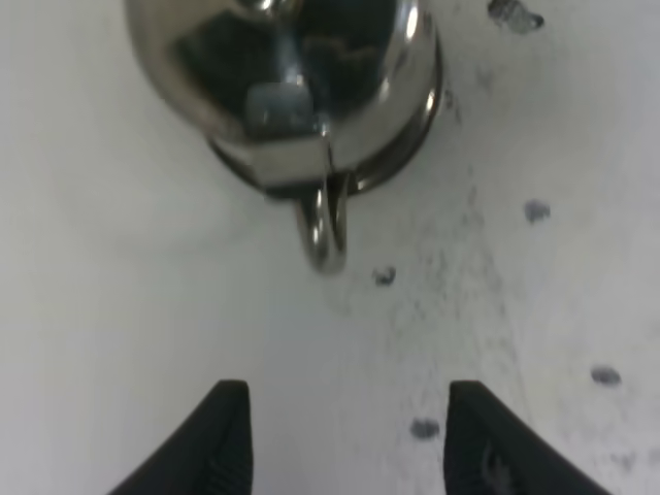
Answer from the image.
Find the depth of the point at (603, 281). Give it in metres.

0.244

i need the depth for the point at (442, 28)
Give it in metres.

0.244

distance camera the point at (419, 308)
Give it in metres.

0.252

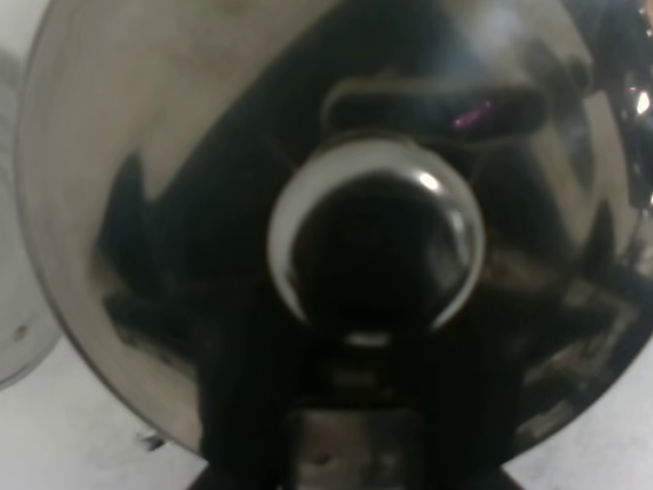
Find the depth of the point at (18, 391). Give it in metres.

0.216

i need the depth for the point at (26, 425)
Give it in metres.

0.218

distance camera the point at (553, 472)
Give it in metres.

0.179

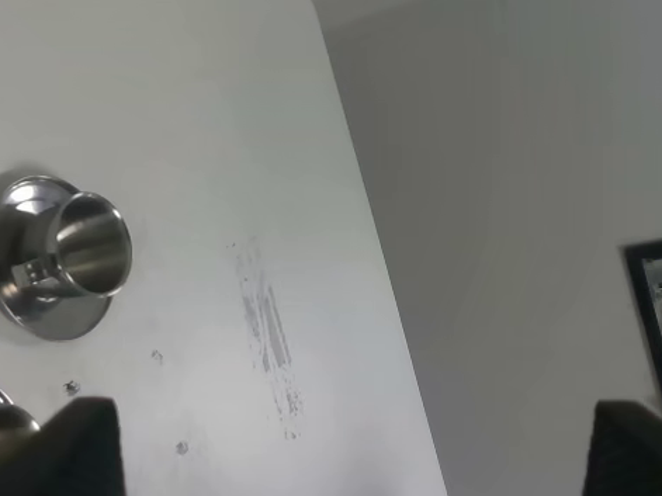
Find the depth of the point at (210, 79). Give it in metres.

0.676

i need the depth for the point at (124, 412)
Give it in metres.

0.519

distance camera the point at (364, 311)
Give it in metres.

0.851

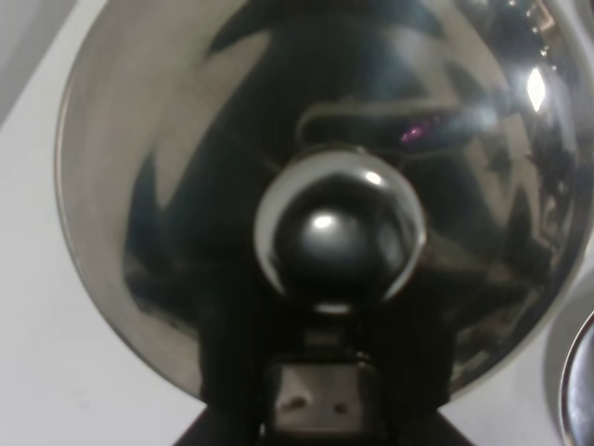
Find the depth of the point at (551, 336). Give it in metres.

0.190

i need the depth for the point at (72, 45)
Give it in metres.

0.243

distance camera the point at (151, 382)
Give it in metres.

0.247

